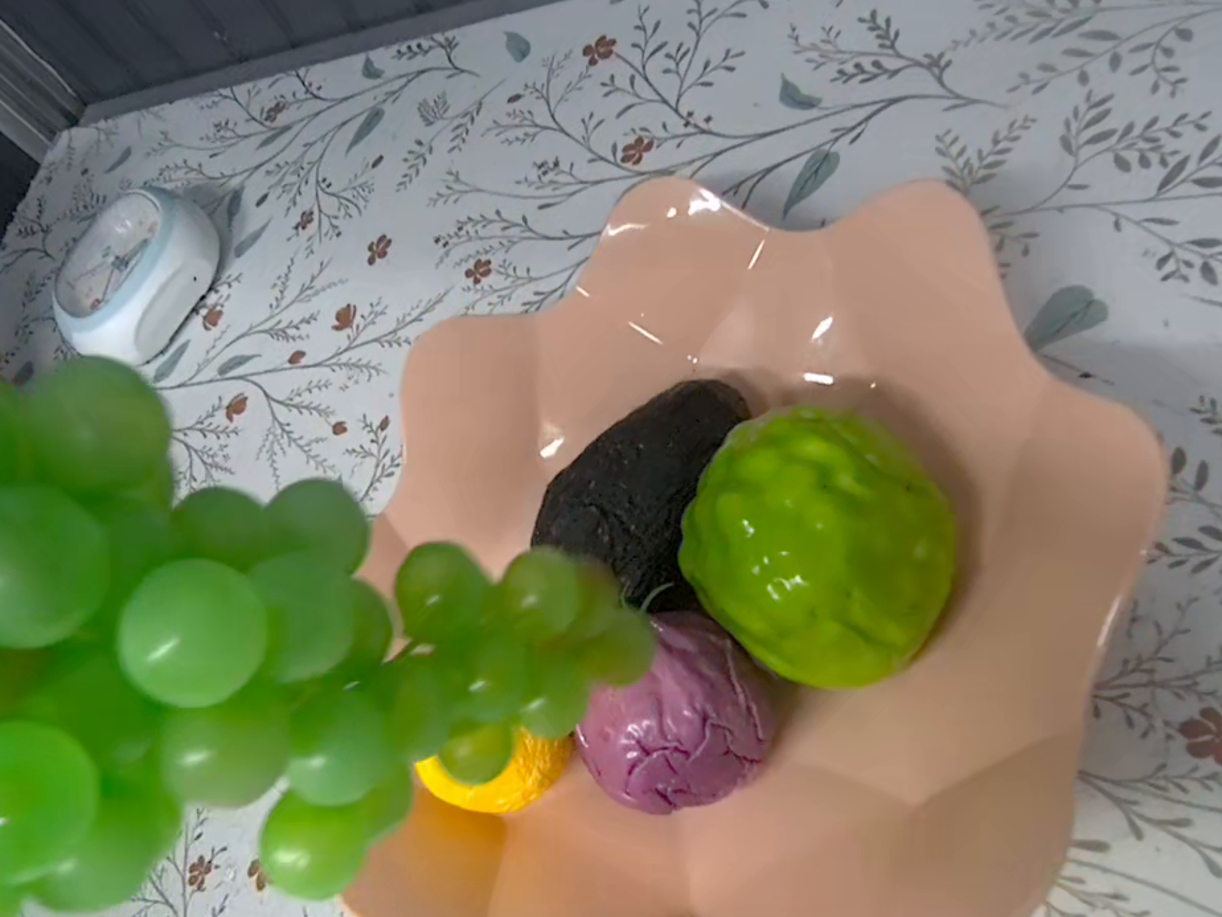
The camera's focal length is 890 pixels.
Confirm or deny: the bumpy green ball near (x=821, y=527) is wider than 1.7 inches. yes
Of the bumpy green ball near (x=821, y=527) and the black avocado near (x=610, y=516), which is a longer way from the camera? the black avocado
